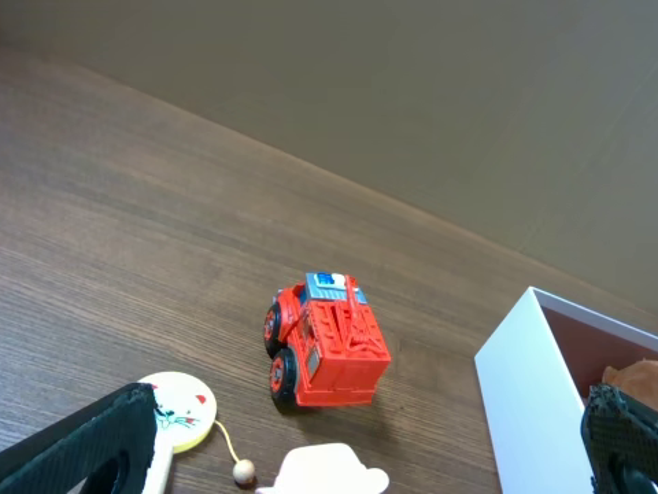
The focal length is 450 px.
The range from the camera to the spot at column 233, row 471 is 242 mm.
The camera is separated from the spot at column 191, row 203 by 443 mm.
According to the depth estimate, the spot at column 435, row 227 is 605 mm from the camera.
